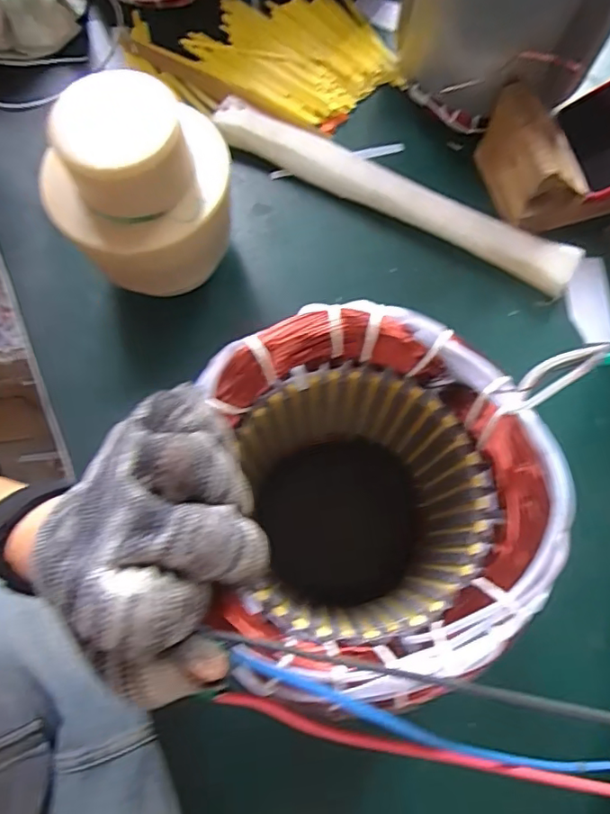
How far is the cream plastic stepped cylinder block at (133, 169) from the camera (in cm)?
33.5
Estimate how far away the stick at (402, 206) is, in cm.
41.5
